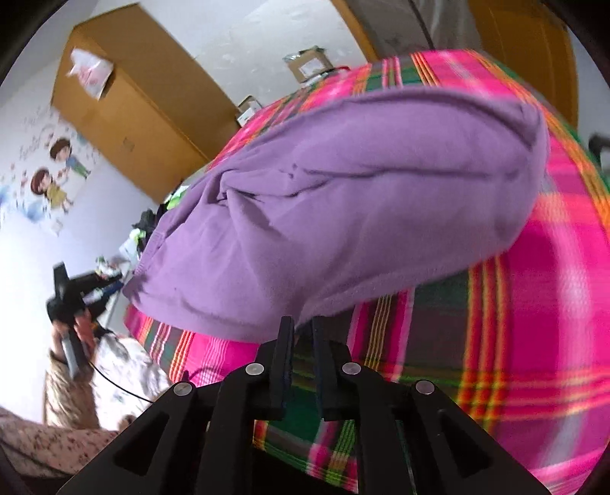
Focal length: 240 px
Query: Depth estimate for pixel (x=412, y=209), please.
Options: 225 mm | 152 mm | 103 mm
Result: 152 mm
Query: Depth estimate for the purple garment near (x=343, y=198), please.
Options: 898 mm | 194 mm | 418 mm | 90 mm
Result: 194 mm
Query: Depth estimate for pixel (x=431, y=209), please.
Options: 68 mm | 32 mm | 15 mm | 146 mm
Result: 146 mm
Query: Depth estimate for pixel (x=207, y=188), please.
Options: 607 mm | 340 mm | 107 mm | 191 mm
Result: 340 mm
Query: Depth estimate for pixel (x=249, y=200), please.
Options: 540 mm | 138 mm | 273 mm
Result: 273 mm
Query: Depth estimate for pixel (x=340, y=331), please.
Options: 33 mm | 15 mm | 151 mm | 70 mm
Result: 151 mm
